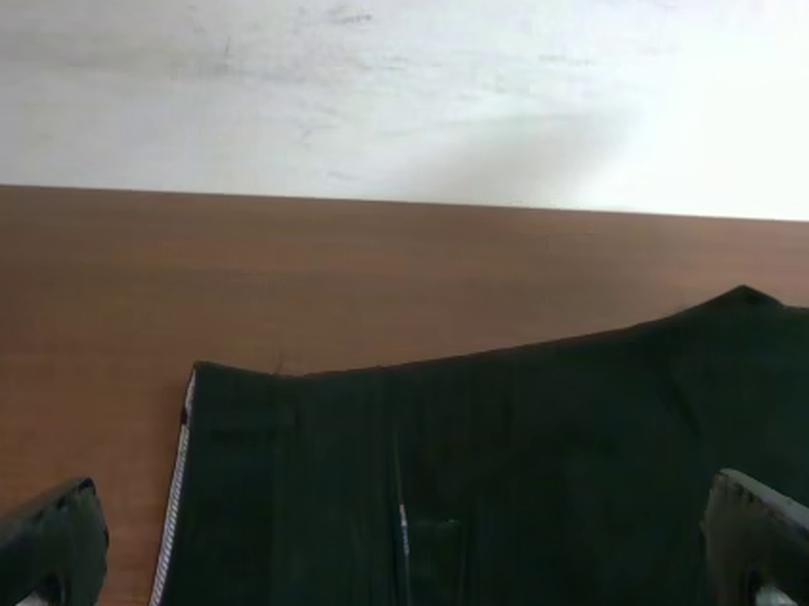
Should the TCP slide left or right to align with the dark cloth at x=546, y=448?
Right.
Report the distance the dark cloth lies ahead of the fingertips along the gripper's heading. [cm] A rough figure will do.
20 cm.
